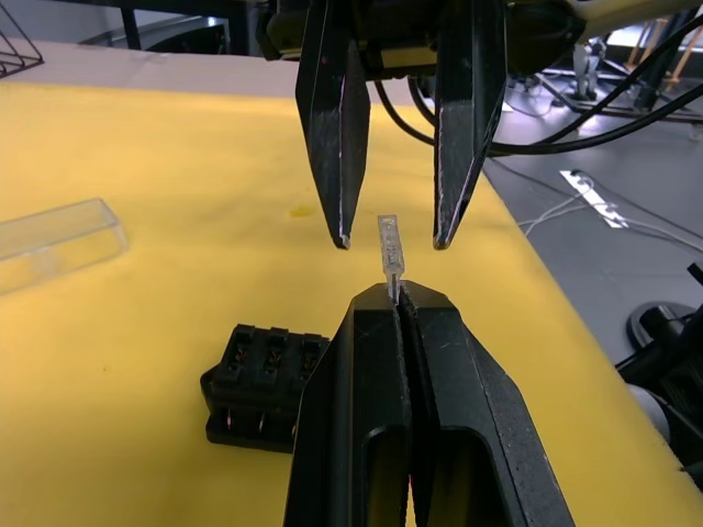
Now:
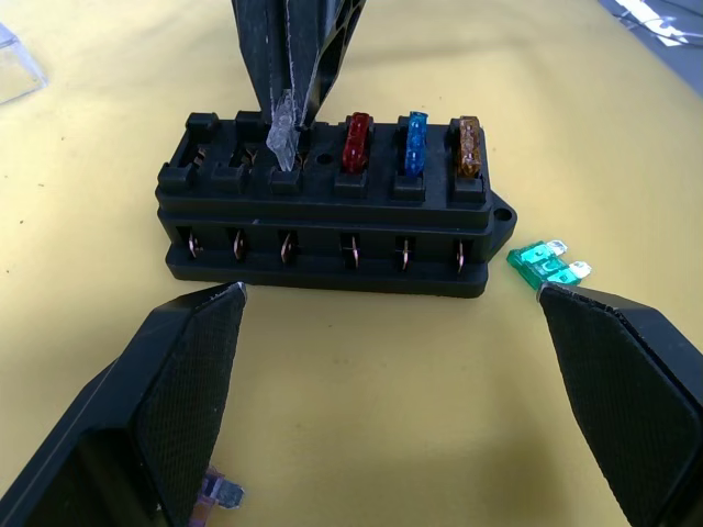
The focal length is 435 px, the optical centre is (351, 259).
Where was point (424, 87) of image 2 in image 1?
hidden
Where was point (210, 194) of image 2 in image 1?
[251, 389]
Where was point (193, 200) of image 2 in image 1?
[239, 391]
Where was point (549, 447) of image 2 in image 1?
out of view
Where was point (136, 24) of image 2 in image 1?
[200, 209]
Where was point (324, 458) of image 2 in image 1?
out of view
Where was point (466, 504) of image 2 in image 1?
out of view
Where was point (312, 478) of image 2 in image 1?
out of view
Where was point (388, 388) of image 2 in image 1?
out of view
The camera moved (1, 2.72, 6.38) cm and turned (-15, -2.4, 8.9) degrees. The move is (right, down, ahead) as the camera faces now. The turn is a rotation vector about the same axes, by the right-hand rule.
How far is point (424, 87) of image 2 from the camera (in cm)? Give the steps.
Match in image 1: hidden, so can't triangulate
Depth by eye: about 18.1 cm
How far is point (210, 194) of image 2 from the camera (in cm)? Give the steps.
Match in image 1: (251, 389)
Lens distortion: small
With the camera's turn undone = (251, 389) rotated by (15, 2.4, -8.9) degrees = (286, 283)
Disparity in y = 283 - 194 = 89 px
Pixels from centre = 283 - 259 = 24 px
Depth = (focal length * move down - pixels from centre * move ahead) / disparity = (435 * 2.72 - 24 * 6.38) / 89 = (1183.2 - 153.12) / 89 = 1030.08 / 89 = 11.6 cm
